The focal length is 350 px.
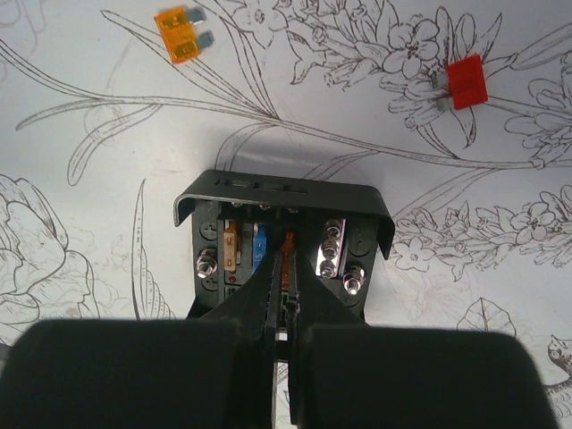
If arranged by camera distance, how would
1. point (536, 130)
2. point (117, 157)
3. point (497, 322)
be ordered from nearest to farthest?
point (536, 130)
point (117, 157)
point (497, 322)

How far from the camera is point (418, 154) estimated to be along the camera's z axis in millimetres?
156

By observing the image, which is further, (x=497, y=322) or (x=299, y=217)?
(x=497, y=322)

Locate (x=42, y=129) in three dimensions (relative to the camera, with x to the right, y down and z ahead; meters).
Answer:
(-0.117, -0.041, 0.165)

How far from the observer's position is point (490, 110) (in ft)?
0.478

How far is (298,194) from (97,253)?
0.406 ft

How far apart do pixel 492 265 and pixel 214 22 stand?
6.80 inches

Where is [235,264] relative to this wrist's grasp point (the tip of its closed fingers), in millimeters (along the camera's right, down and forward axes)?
(-18, 3, 6)

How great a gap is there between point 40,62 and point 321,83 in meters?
0.123

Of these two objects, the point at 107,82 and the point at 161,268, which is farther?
the point at 161,268

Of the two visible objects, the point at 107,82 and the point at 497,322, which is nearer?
the point at 107,82

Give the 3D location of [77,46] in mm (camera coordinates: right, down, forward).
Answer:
(-90, -72, 148)

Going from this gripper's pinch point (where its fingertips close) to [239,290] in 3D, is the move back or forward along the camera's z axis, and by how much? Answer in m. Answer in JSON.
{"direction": "back", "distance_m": 0.050}

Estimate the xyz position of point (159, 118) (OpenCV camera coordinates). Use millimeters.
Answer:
(-58, -44, 158)

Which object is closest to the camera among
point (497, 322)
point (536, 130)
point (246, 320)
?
point (246, 320)

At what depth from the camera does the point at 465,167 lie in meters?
0.157

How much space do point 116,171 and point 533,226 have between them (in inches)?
8.00

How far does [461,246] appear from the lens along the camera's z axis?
0.174 metres

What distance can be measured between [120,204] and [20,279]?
0.089 m

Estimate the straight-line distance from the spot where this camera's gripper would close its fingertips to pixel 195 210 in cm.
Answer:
4.0

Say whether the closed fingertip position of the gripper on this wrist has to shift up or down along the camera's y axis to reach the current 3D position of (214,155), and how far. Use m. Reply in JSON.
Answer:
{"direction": "up", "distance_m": 0.046}

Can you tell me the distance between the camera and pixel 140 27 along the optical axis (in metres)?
0.143

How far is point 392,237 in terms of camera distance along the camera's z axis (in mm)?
141

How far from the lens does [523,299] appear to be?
18.5cm

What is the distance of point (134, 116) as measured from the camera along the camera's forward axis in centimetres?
15.9

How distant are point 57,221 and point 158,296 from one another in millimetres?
67

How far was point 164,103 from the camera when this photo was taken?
155mm
